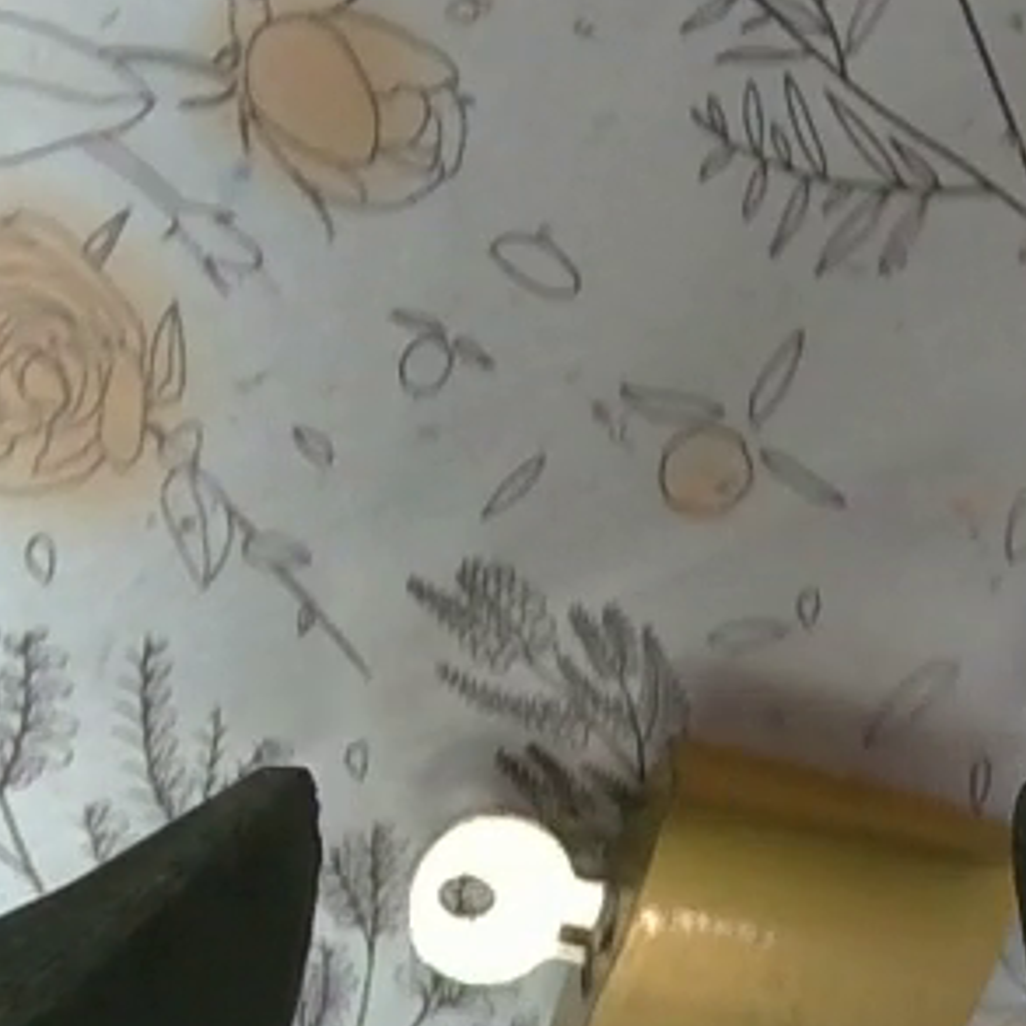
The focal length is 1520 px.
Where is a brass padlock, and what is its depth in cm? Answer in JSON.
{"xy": [786, 947], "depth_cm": 15.2}
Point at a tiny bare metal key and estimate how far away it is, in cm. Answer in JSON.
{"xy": [498, 905], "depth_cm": 16.0}
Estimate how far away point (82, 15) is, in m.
0.12
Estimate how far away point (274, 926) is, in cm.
13.5
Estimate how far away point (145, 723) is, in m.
0.16
